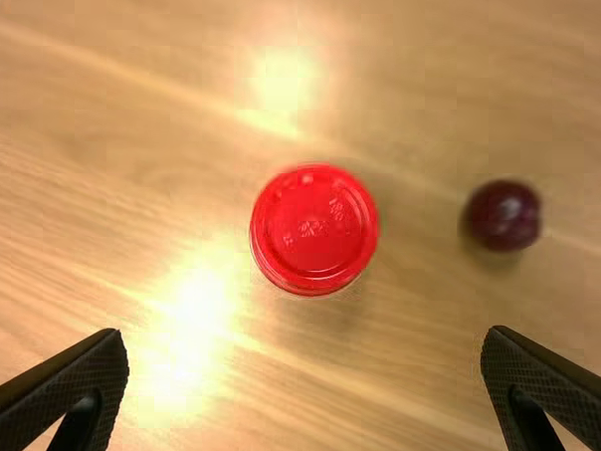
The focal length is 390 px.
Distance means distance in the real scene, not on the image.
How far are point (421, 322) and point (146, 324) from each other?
0.689 feet

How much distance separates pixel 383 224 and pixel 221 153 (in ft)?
0.45

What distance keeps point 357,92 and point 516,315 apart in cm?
21.3

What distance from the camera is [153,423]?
294mm

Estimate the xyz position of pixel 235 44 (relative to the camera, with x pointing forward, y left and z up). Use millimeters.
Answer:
(310, 52, 146)

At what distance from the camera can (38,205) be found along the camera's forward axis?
0.997 ft

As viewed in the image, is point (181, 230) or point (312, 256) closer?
point (312, 256)

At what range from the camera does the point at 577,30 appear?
1.014 ft

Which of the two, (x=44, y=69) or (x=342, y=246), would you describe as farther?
(x=44, y=69)

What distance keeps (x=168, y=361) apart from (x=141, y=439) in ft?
0.20

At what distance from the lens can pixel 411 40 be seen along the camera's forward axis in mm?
310

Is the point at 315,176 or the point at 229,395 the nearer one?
the point at 315,176

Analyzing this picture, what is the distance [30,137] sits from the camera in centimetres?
30.7

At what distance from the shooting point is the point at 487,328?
0.30m

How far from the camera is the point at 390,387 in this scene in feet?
0.97

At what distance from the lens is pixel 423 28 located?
0.31 metres

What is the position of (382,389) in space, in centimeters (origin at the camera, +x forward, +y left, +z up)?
(29.4, -6.2, -12.4)

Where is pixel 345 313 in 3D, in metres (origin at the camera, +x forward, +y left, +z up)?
(0.298, -0.035, -0.067)

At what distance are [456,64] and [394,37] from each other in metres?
0.05

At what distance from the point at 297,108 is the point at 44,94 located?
0.669ft

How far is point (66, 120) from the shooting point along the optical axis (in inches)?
12.10
